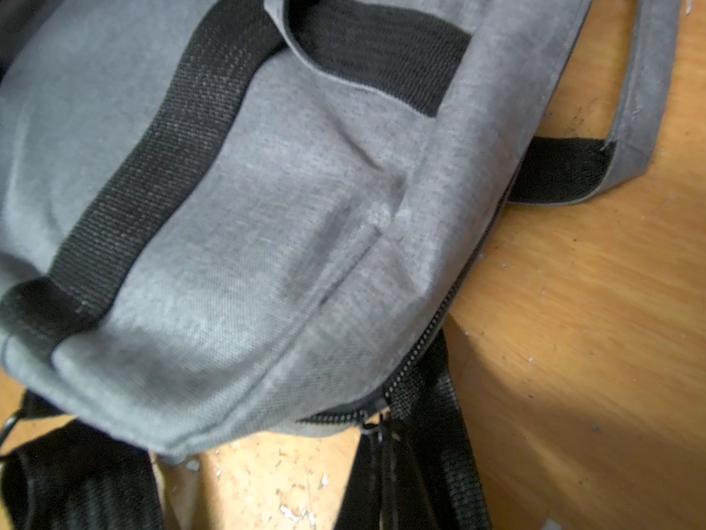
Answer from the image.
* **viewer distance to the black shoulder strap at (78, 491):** 4.9 in
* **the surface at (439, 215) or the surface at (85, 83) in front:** the surface at (439, 215)
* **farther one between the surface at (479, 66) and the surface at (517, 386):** the surface at (517, 386)
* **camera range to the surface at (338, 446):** 4.8 in
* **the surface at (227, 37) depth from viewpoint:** 4.6 in
